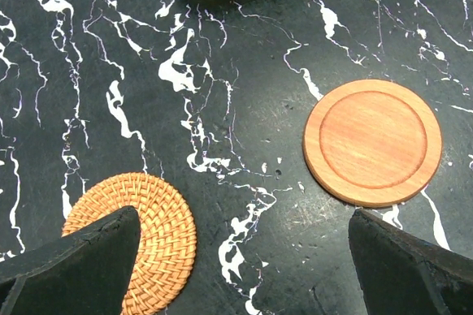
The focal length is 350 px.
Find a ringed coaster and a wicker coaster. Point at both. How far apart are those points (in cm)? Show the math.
Ringed coaster: pixel (371, 134), depth ≈ 23.5 cm
Wicker coaster: pixel (136, 190), depth ≈ 24.5 cm
Difference across the image ≈ 16.4 cm
Depth difference = 24.5 - 23.5 = 1.0 cm
Distance = √(difference across the image² + depth difference²) = √(16.4² + 1.0²) = 16.4 cm
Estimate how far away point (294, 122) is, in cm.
25.1
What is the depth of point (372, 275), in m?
0.122
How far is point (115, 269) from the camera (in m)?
0.122
